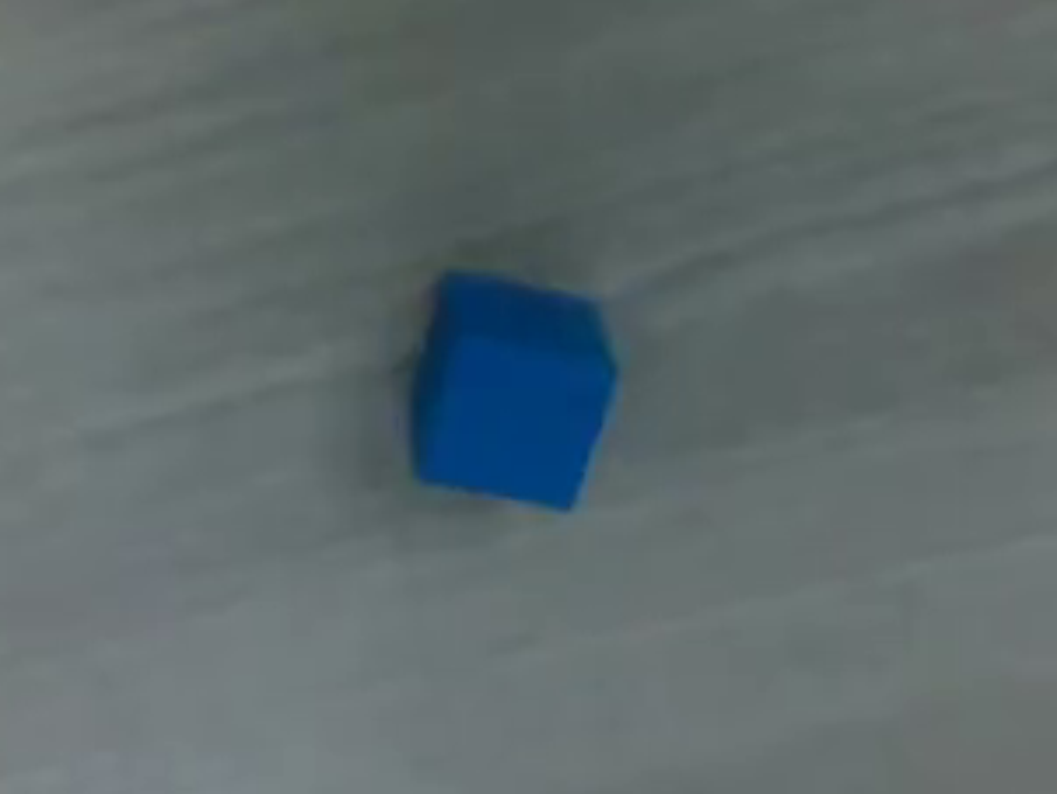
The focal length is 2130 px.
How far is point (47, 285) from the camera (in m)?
0.34
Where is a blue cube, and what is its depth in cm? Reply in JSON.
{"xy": [519, 365], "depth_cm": 31.7}
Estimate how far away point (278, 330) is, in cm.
34.5
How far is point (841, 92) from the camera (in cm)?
33.5
